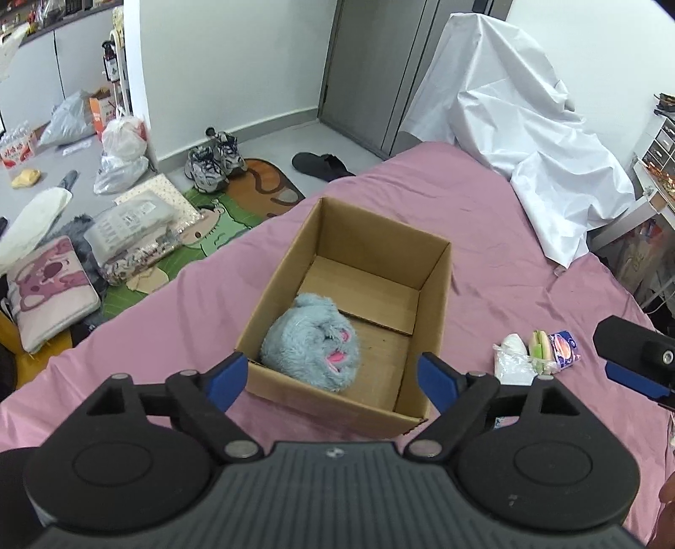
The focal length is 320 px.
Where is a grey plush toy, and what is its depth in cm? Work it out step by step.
Pixel: (310, 343)
Endpoints: (274, 322), (359, 358)
Span in pixels = sqrt((359 - 274)^2 + (358 - 322)^2) = 92 px
True span ≈ 8.0 cm
Distance = focal length * true span / span in pixels = 320 * 8.0 / 92 = 27.8 cm
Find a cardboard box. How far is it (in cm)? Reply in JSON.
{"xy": [385, 273], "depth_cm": 38.6}
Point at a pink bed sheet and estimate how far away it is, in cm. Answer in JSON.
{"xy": [507, 288], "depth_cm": 42.0}
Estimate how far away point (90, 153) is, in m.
1.148
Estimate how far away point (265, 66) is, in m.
1.124
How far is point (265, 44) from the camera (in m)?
1.031
